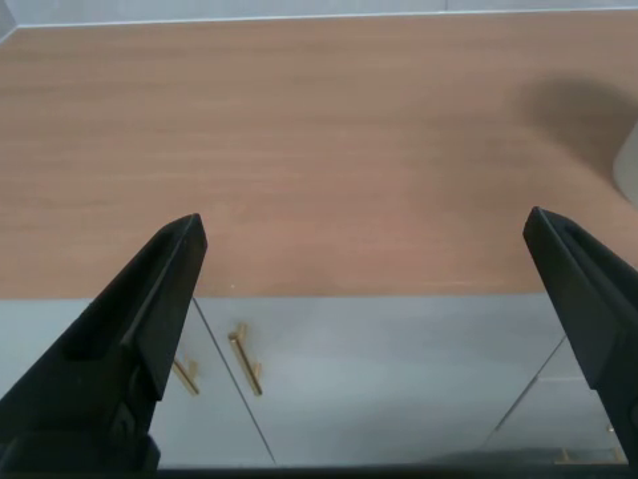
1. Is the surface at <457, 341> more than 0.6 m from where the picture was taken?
no
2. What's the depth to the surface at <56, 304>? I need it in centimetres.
Close to 39.4 cm.
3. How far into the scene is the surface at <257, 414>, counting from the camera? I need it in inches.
Around 29.0 in.
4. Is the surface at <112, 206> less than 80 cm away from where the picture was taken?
yes
